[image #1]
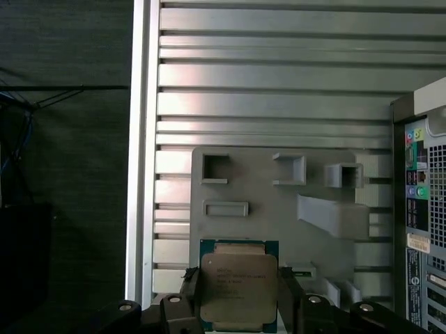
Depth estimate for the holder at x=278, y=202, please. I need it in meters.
0.364 m

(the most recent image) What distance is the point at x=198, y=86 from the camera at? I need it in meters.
0.378 m

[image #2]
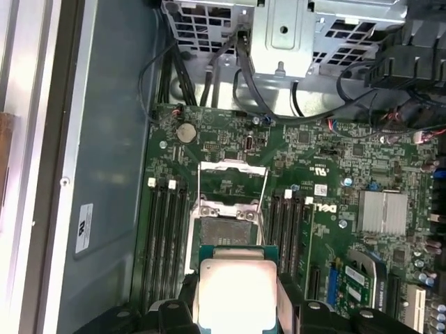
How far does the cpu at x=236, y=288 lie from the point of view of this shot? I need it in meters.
0.149 m

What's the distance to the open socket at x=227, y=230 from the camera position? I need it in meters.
0.283 m

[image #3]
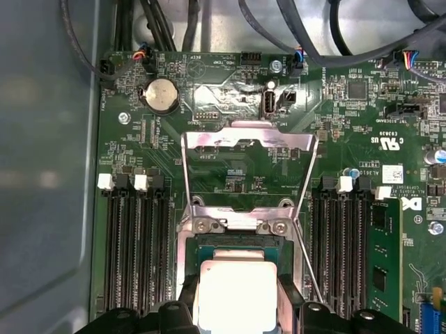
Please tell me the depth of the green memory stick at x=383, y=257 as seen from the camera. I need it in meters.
0.149 m

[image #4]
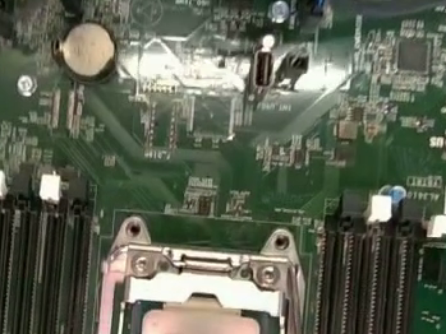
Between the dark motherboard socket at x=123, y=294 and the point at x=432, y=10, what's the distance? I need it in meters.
0.159 m

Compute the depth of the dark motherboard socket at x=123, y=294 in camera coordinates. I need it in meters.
0.182 m

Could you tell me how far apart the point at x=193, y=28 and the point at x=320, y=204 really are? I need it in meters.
0.083 m

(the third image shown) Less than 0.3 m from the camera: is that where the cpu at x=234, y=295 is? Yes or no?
yes

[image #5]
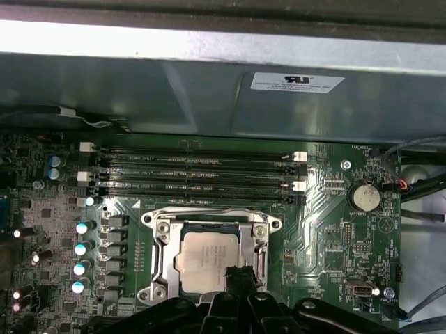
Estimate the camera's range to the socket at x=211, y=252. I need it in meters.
0.195 m

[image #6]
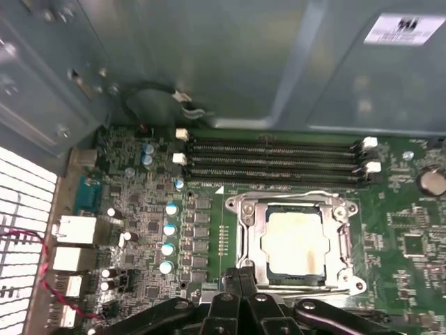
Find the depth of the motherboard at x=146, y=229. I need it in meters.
0.207 m

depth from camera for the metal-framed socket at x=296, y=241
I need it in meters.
0.198 m

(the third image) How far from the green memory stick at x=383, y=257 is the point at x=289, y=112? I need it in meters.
0.098 m

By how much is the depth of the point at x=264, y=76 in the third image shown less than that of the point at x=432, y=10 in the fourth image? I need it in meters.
0.037 m

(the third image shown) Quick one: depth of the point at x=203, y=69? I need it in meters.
0.175 m

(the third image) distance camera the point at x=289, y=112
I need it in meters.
0.173 m

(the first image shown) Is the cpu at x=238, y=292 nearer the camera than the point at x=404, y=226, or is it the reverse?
the cpu at x=238, y=292

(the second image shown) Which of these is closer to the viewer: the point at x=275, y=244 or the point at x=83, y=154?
the point at x=83, y=154

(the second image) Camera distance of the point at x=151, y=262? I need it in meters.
0.284 m

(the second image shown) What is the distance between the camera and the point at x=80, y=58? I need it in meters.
0.142 m

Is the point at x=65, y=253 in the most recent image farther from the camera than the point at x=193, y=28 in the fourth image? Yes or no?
no

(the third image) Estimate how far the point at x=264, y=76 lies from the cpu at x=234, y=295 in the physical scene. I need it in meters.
0.132 m

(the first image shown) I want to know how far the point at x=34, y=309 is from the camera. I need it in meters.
1.109 m

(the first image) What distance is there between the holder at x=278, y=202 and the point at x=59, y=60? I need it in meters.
1.318 m

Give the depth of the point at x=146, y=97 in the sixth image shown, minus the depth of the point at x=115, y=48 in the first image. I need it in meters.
-1.053 m

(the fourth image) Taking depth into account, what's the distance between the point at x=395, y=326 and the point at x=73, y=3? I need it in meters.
0.170 m

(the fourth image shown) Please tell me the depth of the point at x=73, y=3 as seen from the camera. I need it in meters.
0.192 m

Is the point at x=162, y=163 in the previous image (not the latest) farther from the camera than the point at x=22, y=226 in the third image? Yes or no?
yes

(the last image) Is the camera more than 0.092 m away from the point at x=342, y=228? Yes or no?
yes

